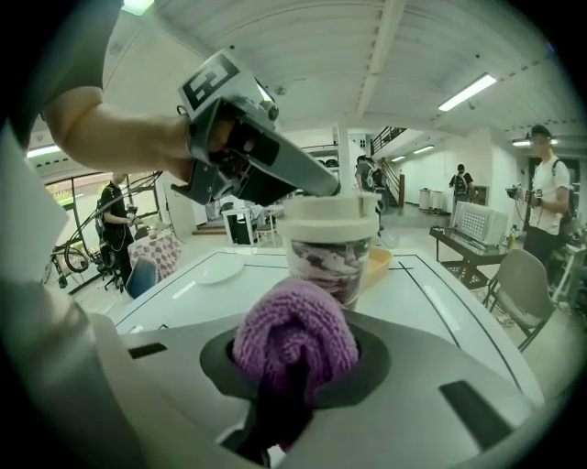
<question>I want the one farther from the camera, the spot at pixel (344,159) or the spot at pixel (245,266). Use a full sentence.</question>
<answer>For the spot at pixel (344,159) versus the spot at pixel (245,266), the deeper object is the spot at pixel (344,159).</answer>
<question>Tell me the distance between the camera and the spot at pixel (404,136). Use a full sentence.</question>
<answer>The spot at pixel (404,136) sits 3.50 m from the camera.</answer>
<question>From where this photo was taken, how far away is the spot at pixel (352,114)? Use a full sentence.</question>
<answer>In camera coordinates, the spot at pixel (352,114) has a depth of 2.70 m.</answer>
